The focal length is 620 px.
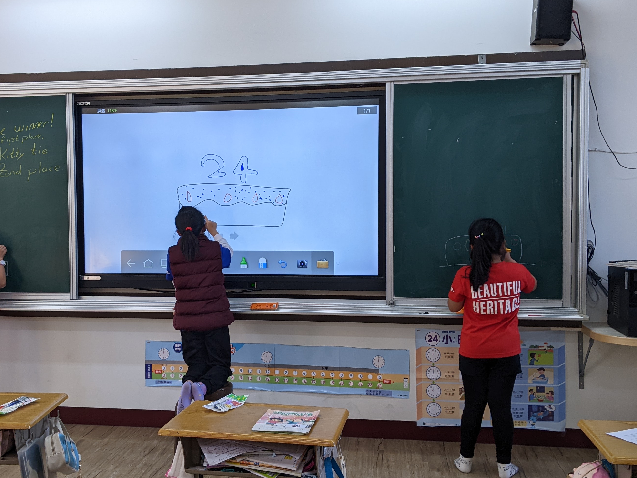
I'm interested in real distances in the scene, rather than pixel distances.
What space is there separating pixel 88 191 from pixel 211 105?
1.05 metres

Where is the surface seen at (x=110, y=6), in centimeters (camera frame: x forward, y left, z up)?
(416, 144, 161)

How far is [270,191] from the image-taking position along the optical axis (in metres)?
4.08

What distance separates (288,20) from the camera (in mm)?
4059

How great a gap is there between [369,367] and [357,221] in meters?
0.95

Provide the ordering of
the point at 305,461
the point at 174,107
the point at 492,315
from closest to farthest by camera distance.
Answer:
the point at 305,461, the point at 492,315, the point at 174,107

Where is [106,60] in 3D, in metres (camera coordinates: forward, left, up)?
(4.17, 1.47, 1.23)

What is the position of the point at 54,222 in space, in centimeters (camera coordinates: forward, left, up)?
(417, 183, 11)

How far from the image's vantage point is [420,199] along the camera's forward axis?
3.99 metres

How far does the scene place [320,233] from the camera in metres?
4.08

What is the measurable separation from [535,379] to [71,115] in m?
3.48

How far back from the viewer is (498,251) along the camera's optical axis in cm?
345

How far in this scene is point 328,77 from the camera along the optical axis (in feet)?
13.0

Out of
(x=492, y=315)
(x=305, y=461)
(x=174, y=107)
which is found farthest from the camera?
(x=174, y=107)

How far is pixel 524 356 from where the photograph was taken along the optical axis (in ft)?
13.3

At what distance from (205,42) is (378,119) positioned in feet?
4.18

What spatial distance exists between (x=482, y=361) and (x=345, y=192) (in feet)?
4.29

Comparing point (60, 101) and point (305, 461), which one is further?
point (60, 101)

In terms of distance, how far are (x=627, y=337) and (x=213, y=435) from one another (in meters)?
2.56

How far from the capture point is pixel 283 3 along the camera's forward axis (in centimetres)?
406

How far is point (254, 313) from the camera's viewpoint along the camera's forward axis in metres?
4.02
